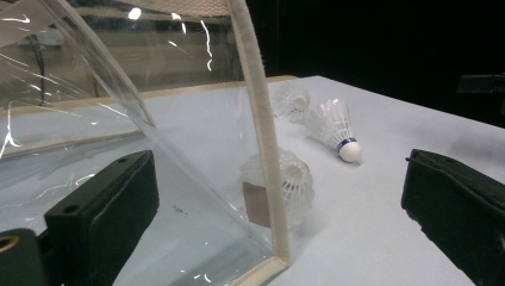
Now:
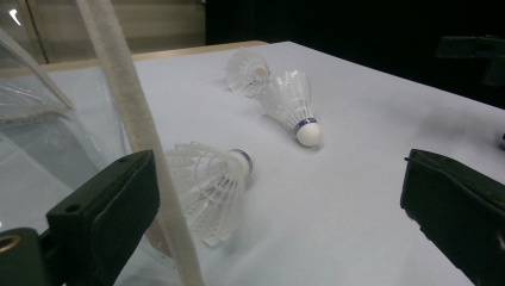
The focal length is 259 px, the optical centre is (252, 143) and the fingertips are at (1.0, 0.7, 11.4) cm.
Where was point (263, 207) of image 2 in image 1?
[320, 206]
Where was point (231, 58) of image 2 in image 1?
[277, 89]
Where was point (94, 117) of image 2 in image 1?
[174, 135]
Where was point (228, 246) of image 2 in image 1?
[297, 231]
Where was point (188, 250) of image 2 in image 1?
[283, 222]
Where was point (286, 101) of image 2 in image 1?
[329, 124]
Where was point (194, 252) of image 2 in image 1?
[286, 224]
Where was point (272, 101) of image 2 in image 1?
[317, 124]
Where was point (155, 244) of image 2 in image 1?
[253, 217]
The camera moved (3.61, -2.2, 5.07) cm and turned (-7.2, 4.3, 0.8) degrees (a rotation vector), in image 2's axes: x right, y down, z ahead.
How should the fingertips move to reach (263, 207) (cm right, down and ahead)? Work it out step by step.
In image 1: (320, 206)
Lens distortion: small
Without the rotation = (320, 206) rotated by (7.2, -4.3, -0.8) degrees = (299, 171)
Shift in x = 299 - 263 = 36 px
Pixels from centre = 299 - 252 = 47 px
Depth = (focal length · move right - pixels from centre · move ahead) / shift = (259 · 3.61 - 47 · 5.07) / 36 = (934.99 - 238.29) / 36 = 696.7 / 36 = 19.4 cm
Right of the camera = (x - centre x) · depth / focal length = (263 - 252) · 19.4 / 259 = 0.8 cm
Down from the camera = (y - centre y) · depth / focal length = (207 - 143) · 19.4 / 259 = 4.8 cm
Offset = (right, down, depth) - fingertips = (0.8, 4.8, 19.4) - (1.0, 0.7, 11.4) = (-0.2, 4.1, 8.0) cm
Between the fingers? no
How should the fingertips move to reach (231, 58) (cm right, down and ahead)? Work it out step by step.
In image 1: (277, 89)
Lens distortion: small
Without the rotation = (277, 89) rotated by (7.2, -4.3, -0.8) degrees = (257, 54)
Shift in x = 257 - 231 = 26 px
Pixels from centre = 257 - 252 = 5 px
Depth = (focal length · move right - pixels from centre · move ahead) / shift = (259 · 3.61 - 5 · 5.07) / 26 = (934.99 - 25.35) / 26 = 909.64 / 26 = 35.0 cm
Right of the camera = (x - centre x) · depth / focal length = (231 - 252) · 35.0 / 259 = -2.8 cm
Down from the camera = (y - centre y) · depth / focal length = (58 - 143) · 35.0 / 259 = -11.5 cm
Offset = (right, down, depth) - fingertips = (-2.8, -11.5, 35.0) - (1.0, 0.7, 11.4) = (-3.8, -12.2, 23.6) cm
Between the fingers? no
